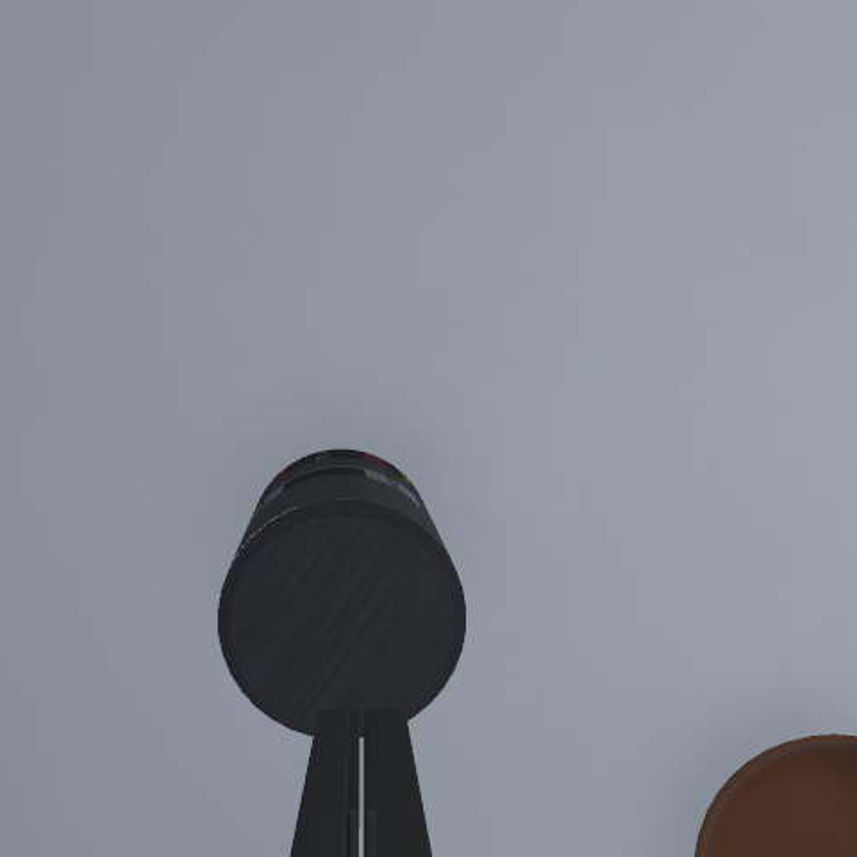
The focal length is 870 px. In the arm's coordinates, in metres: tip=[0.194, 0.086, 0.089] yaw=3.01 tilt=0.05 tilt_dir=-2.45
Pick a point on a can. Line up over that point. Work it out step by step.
Can: at (341, 595)
Spot straight below the gripper: (351, 563)
Error right in the image ≈ -0.003 m
Error up in the image ≈ -0.009 m
Image right, in the arm's axes = (cos(yaw), sin(yaw)) = (cos(3.01), sin(3.01)) = (-0.991, 0.131)
Image up, in the arm's axes = (-sin(yaw), cos(yaw)) = (-0.131, -0.991)
Move = error right × image right + error up × image up = -0.003 × (-0.991, 0.131) + (-0.009) × (-0.131, -0.991) = (0.004, 0.009) m
Goal = tip + move = (0.194, 0.086) + (0.004, 0.009) = (0.198, 0.095) m
Distance to move = √(0.004² + 0.009²) = 0.010 m
Lined up to begin with (within 0.02 m)? 0.010 < 0.02, so yes
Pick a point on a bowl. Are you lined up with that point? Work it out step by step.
Bowl: at (825, 804)
Spot straight below the gripper: (351, 563)
Error right in the image ≈ 0.210 m
Error up in the image ≈ -0.140 m
Image right, in the arm's axes = (cos(yaw), sin(yaw)) = (cos(3.01), sin(3.01)) = (-0.991, 0.131)
Image up, in the arm's axes = (-sin(yaw), cos(yaw)) = (-0.131, -0.991)
Move = error right × image right + error up × image up = 0.210 × (-0.991, 0.131) + (-0.140) × (-0.131, -0.991) = (-0.190, 0.166) m
Goal = tip + move = (0.194, 0.086) + (-0.190, 0.166) = (0.004, 0.252) m
Distance to move = √((-0.190)² + 0.166²) = 0.252 m
Lined up (within 0.02 m)? 0.252 ≥ 0.02, so no
